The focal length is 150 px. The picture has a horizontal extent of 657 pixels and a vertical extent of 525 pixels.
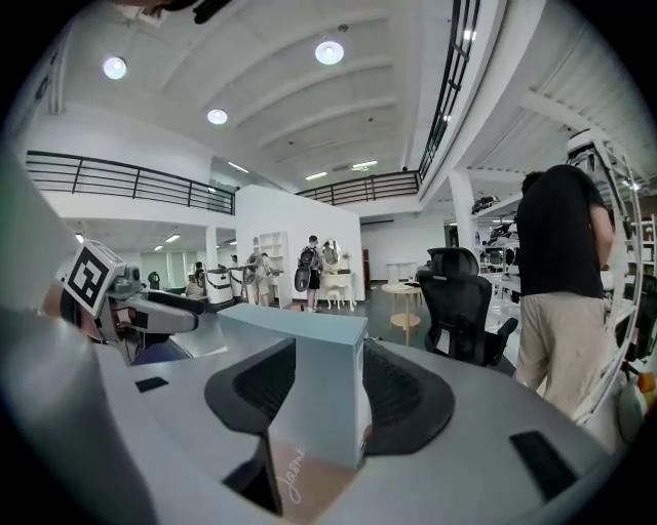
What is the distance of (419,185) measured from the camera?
415.3cm

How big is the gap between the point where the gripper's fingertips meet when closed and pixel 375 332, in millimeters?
2260

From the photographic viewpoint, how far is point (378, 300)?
3.545m

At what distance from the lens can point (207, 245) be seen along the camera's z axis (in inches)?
150.11

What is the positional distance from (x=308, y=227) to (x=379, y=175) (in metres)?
3.039

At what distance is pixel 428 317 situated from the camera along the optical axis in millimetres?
2278

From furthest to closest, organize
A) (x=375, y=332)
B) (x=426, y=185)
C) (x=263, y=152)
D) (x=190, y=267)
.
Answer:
(x=190, y=267) > (x=263, y=152) > (x=426, y=185) > (x=375, y=332)

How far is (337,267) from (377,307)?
1.228 m

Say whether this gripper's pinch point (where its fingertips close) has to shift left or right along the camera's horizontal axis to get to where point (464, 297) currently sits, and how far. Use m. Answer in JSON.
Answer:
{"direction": "right", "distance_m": 0.705}

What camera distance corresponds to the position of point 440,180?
2335mm

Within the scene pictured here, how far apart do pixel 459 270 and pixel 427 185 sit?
3.394 m

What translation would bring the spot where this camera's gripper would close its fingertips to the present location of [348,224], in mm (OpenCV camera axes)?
(426, -954, 3266)

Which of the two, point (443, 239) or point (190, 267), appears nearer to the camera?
point (443, 239)

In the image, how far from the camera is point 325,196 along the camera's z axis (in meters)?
5.160

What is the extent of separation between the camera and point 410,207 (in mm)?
4217

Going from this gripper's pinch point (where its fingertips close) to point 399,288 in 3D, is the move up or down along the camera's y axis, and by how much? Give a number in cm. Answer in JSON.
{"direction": "down", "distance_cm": 21.5}

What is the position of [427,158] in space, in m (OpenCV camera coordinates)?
(2.550, -2.771, 3.191)

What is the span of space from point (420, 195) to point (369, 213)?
1597 mm

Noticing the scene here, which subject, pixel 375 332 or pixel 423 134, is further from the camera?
pixel 423 134

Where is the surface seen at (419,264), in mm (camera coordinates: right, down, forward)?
(3162, -18, 5043)

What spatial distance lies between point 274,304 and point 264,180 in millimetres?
5949

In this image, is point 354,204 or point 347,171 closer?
point 354,204

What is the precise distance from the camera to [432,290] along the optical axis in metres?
0.858

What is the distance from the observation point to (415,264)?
508.5cm

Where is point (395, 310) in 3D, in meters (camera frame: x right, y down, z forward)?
(1.292, 0.895, 2.845)

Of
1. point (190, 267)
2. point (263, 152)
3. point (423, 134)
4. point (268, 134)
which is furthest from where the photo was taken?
point (190, 267)

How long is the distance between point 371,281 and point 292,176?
6.569 m
